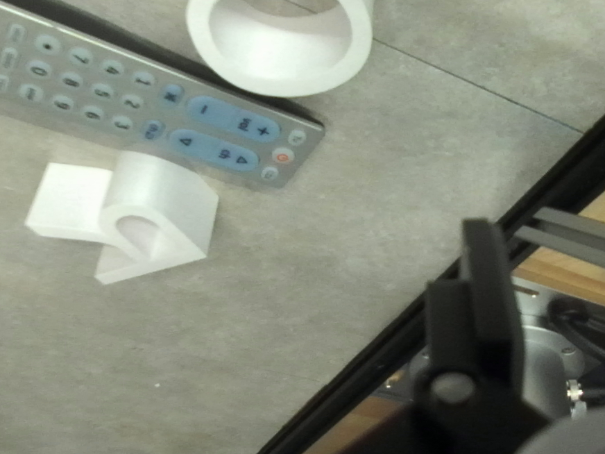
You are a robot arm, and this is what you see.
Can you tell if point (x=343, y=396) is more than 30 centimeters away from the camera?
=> Yes.
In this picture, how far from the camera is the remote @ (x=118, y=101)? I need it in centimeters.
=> Depth: 33.4 centimeters.
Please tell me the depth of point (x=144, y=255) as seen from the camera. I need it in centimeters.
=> Around 39.5 centimeters.
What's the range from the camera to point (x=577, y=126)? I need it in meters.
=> 0.350 meters or so.
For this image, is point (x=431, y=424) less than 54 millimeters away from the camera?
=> No.
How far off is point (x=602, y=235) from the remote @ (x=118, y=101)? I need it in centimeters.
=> Best guess: 21.7 centimeters.
